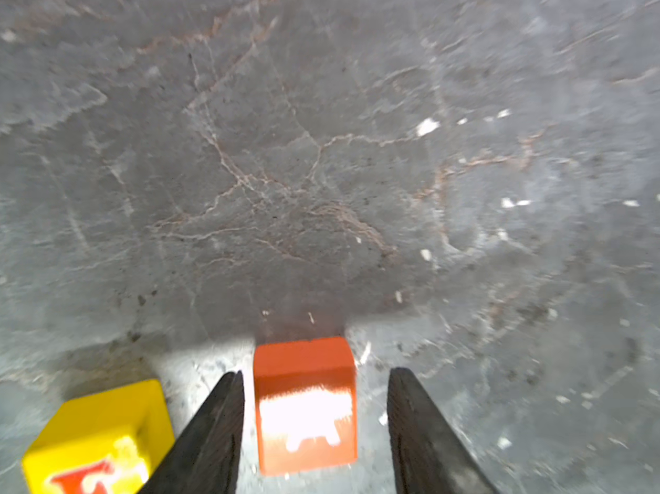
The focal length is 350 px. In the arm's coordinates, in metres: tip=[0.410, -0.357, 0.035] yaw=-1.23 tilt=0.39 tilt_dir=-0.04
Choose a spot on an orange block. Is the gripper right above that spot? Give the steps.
Orange block: pixel (305, 403)
Going straight down, the gripper lands at: (315, 385)
Gap right in the image ≈ -0.003 m
Gap up in the image ≈ -0.005 m
Image right, in the arm's axes = (cos(yaw), sin(yaw)) = (cos(-1.23), sin(-1.23)) = (0.334, -0.942)
Image up, in the arm's axes = (-sin(yaw), cos(yaw)) = (0.942, 0.334)
Move = gap right · image right + gap up · image up = -0.003 · (0.334, -0.942) + (-0.005) · (0.942, 0.334) = (-0.006, 0.001) m
New position = tip + move = (0.410, -0.357) + (-0.006, 0.001) = (0.404, -0.356) m
Distance to move = √((-0.006)² + 0.001²) = 0.006 m
Lined up (within 0.02 m)? 0.006 < 0.02, so yes
